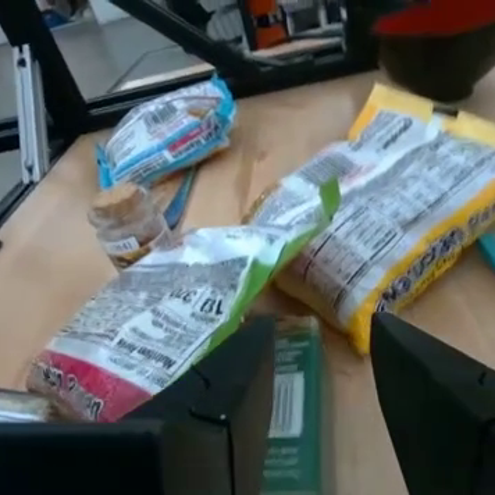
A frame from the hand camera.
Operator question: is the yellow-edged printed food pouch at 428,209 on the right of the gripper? Yes.
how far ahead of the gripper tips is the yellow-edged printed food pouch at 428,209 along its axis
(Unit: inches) Along the gripper's pointing direction, the yellow-edged printed food pouch at 428,209 lies ahead of the fingertips by 4.2 inches.
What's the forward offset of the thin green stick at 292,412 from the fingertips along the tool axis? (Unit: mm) Along the tool axis, the thin green stick at 292,412 sits beyond the tool tip by 21 millimeters.
